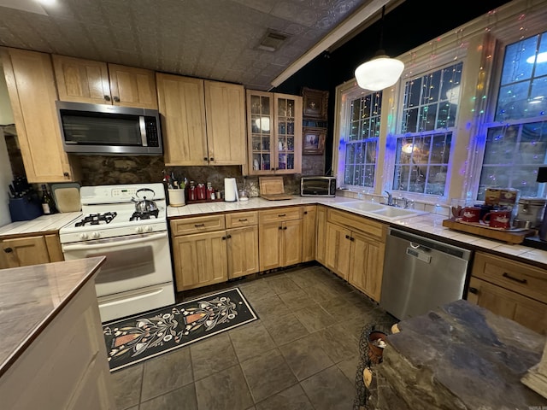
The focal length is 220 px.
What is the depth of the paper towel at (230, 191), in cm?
284.4
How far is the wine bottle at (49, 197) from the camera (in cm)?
220.3
